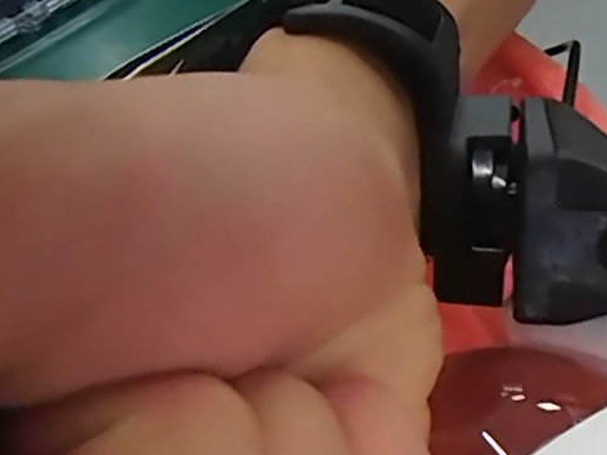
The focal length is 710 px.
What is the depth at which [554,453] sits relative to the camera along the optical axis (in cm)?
10.7

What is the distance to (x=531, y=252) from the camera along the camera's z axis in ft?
0.42

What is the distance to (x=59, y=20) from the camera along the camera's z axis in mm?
303

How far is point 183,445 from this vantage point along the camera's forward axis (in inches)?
2.45

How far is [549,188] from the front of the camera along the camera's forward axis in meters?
0.12

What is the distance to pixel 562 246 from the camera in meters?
0.13

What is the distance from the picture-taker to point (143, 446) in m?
0.06

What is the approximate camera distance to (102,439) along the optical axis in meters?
0.06
